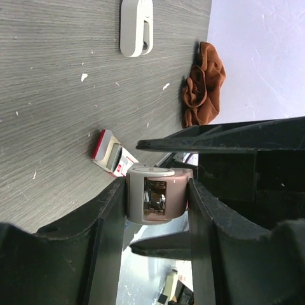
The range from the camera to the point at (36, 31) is 19.0 centimetres.
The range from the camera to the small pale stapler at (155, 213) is 12.6 centimetres.
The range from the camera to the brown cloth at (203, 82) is 56.9 centimetres.
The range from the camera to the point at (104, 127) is 30.4 centimetres.
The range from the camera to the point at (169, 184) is 12.6 centimetres.
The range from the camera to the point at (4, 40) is 17.0 centimetres.
